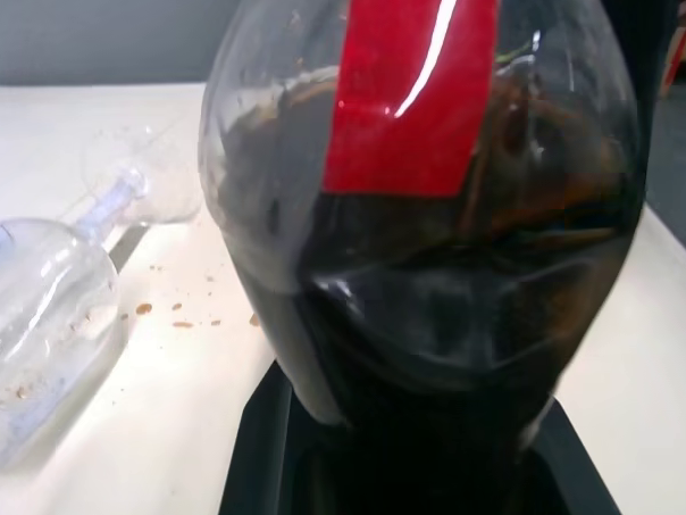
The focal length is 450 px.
(1) How far away does the surface at (311,447) sit from the point where this was shot?
Solution: 0.063 m
(2) What's the range from the camera to the surface at (5,401)?
Solution: 0.178 m
(3) Tell me how far into the scene the surface at (241,354) sits, measured from the camera.
Solution: 0.214 m
(4) How far back from the lens is the surface at (83,497)?
Solution: 0.163 m
(5) I'd like the distance from the camera to the surface at (142,476).
Solution: 0.168 m
(6) The surface at (180,360) — depth?
Solution: 0.212 m
(7) The surface at (31,457) — depth?
Solution: 0.176 m
(8) Find the distance between the surface at (311,447) and the surface at (83,497).
Solution: 0.149 m
